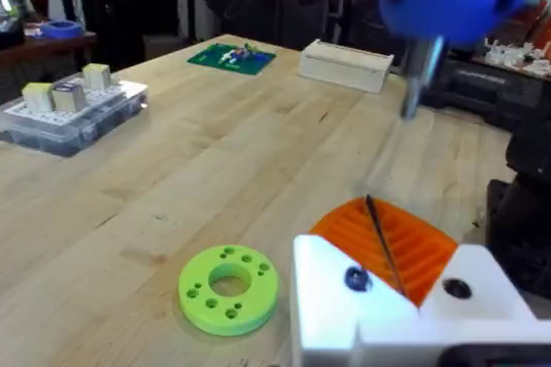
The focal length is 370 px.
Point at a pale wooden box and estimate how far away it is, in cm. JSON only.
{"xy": [347, 62], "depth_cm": 84.7}
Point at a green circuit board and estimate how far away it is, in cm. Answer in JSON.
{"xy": [232, 56], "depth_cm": 95.8}
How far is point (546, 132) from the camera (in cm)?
35.0
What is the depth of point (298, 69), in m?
0.919
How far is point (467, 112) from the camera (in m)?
0.794
